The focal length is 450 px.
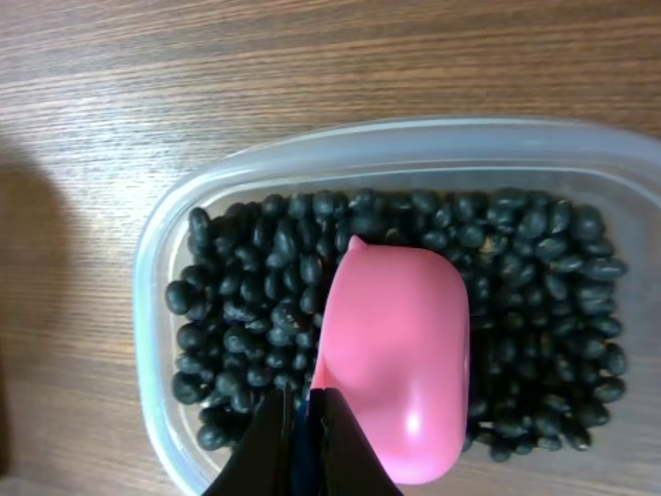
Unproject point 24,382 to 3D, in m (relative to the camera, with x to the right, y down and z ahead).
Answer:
(-0.180, 0.079, 0.250)

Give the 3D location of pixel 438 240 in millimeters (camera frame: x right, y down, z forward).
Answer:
(33, -2, 141)

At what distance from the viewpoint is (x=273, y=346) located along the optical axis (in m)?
0.140

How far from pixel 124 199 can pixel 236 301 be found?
11.8 cm

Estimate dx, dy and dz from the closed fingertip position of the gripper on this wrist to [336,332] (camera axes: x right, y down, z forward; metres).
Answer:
(0.007, -0.012, 0.026)

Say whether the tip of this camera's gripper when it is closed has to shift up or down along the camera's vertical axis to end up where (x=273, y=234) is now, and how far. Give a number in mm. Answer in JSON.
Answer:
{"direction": "up", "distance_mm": 39}

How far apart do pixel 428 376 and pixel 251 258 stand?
62mm

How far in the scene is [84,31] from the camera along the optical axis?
216 millimetres

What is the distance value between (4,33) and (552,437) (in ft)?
1.032

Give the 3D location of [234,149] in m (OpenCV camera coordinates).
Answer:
(-0.044, -0.045, 0.202)

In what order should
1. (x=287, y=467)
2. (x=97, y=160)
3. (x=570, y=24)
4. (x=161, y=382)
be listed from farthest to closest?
(x=97, y=160)
(x=570, y=24)
(x=161, y=382)
(x=287, y=467)

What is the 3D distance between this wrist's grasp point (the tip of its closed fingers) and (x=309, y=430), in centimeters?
1.4

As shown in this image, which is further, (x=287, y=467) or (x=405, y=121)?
(x=405, y=121)

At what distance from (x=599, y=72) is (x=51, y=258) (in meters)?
0.268

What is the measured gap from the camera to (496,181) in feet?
0.473

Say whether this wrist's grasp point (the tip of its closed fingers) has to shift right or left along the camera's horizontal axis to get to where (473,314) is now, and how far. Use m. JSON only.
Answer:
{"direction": "right", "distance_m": 0.052}

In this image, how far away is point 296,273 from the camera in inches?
5.46

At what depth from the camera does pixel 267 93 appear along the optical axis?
0.195 m

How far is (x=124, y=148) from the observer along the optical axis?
0.217m

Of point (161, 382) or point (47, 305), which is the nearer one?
point (161, 382)

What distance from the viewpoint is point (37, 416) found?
0.821 feet

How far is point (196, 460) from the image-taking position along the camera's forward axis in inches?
5.56

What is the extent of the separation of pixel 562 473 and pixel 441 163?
0.143 meters

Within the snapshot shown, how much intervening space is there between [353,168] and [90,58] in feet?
0.570

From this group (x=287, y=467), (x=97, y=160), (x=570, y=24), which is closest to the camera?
(x=287, y=467)

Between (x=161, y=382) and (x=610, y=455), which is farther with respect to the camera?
(x=610, y=455)

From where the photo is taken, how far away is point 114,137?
21.7 cm
